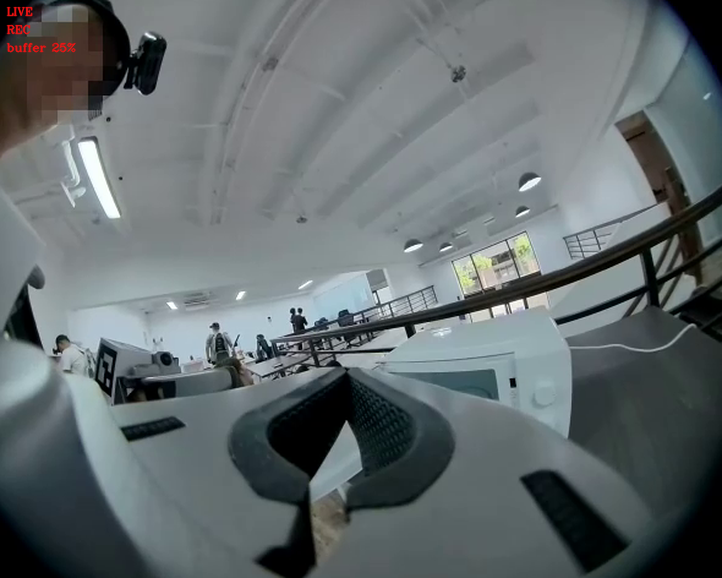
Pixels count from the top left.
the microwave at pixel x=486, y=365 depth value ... 0.34 m.
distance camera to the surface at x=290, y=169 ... 2.85 m.
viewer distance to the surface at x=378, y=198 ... 4.67 m.
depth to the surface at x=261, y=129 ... 1.86 m.
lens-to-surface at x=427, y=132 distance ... 2.79 m.
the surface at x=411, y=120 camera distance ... 2.52 m.
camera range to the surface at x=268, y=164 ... 2.55 m.
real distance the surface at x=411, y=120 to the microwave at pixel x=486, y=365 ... 3.87 m.
